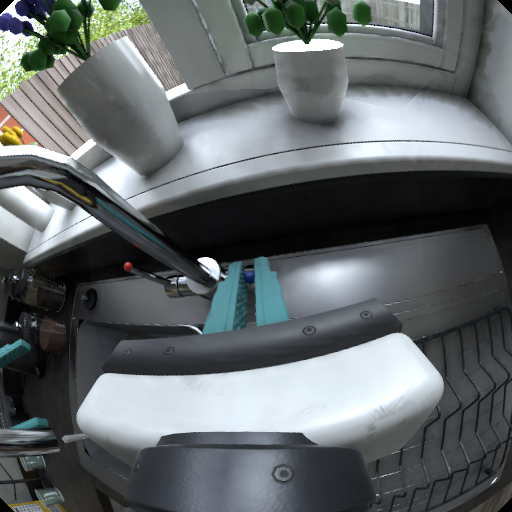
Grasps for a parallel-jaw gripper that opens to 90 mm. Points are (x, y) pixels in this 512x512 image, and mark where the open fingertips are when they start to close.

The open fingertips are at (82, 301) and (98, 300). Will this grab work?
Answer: Yes

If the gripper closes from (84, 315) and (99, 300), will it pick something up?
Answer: No

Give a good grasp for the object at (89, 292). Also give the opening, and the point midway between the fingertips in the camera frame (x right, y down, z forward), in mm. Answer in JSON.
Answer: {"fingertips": [[86, 314], [94, 284]], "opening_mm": 73, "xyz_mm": [-374, 98, 370]}

